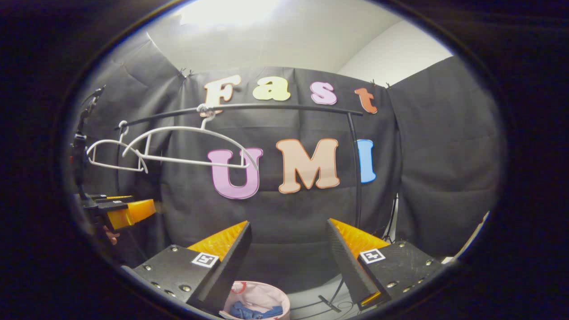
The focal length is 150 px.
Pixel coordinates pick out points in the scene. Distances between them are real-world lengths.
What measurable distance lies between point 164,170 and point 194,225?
393 millimetres

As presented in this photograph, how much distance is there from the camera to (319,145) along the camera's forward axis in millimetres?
789

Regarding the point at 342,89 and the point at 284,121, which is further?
the point at 342,89

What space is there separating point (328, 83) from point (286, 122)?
56.8 centimetres

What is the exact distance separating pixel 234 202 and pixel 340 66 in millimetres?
2244

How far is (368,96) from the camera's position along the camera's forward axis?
961mm

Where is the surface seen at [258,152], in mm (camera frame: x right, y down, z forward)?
(-139, -45, 737)

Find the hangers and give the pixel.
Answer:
(191, 148)

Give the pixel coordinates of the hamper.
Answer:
(256, 297)

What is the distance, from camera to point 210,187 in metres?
0.69

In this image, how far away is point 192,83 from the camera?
2.562 ft

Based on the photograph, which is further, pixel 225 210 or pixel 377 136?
pixel 377 136

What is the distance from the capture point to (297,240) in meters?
0.68

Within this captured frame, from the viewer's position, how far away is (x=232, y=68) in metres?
0.85

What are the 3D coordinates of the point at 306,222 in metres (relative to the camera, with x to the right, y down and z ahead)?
(0.118, 0.388, 0.710)

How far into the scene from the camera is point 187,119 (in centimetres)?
69.1

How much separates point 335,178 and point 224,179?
620 mm

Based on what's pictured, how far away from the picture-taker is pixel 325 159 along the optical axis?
785 millimetres

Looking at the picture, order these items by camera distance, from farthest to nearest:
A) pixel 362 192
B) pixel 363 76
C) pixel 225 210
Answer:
pixel 363 76 > pixel 362 192 > pixel 225 210
